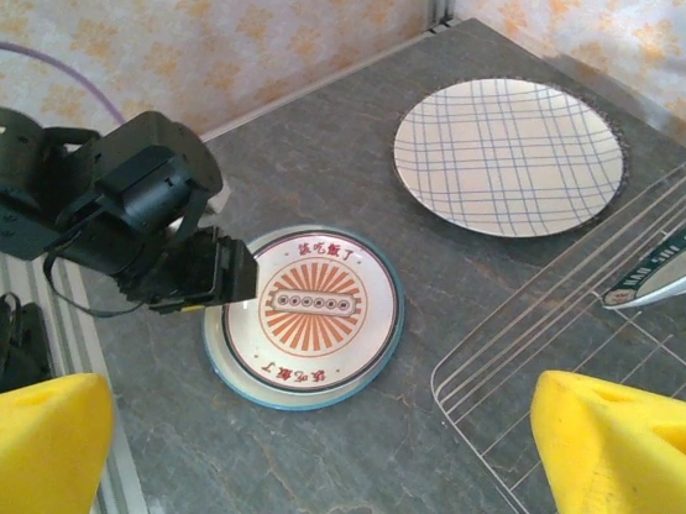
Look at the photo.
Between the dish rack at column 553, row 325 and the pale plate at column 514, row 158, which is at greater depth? The pale plate is more distant.
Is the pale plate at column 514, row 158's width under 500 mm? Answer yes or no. Yes.
